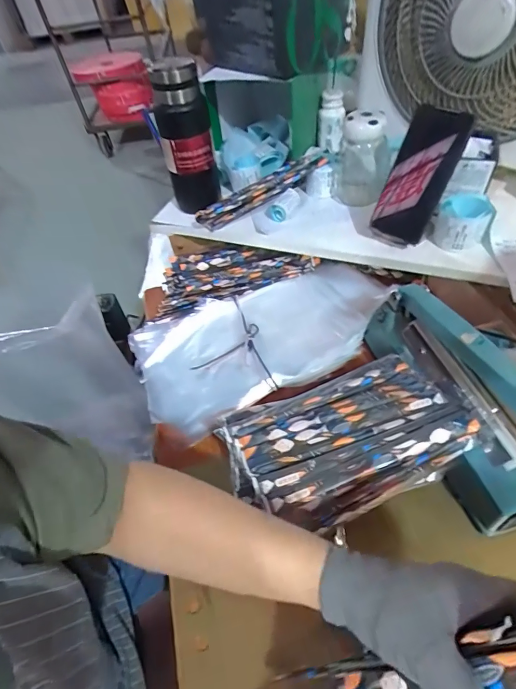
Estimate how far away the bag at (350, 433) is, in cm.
42.5
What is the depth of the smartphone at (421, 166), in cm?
52.3
